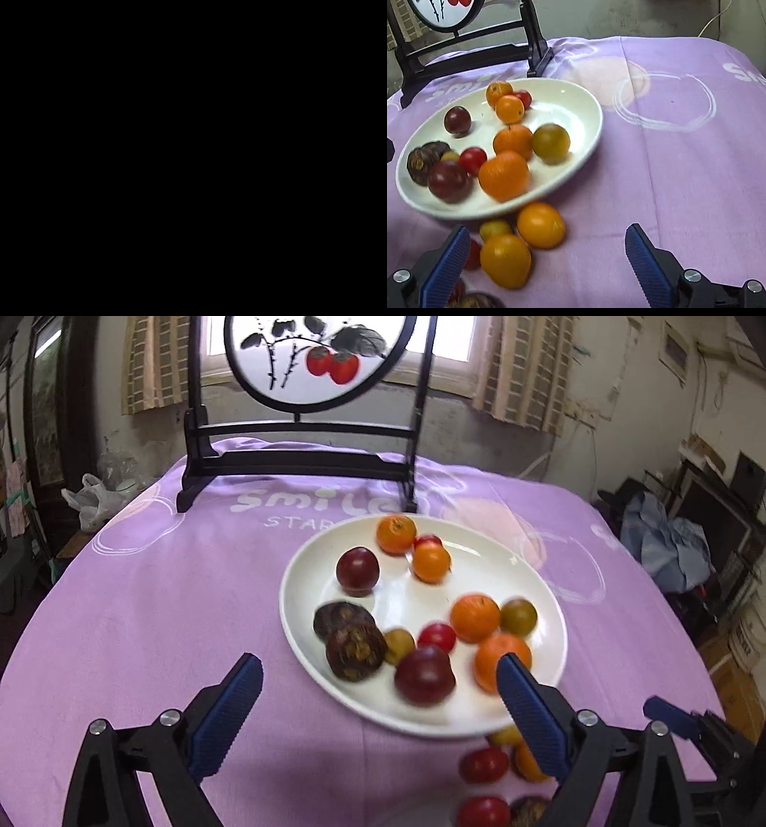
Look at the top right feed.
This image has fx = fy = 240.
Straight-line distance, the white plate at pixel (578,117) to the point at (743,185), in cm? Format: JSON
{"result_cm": 20.3}
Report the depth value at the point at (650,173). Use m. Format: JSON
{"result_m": 0.226}
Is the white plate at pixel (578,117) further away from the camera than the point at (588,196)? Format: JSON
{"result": true}
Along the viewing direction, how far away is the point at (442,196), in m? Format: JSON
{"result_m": 0.199}
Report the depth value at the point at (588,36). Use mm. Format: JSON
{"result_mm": 991}
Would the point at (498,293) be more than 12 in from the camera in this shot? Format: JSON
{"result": false}
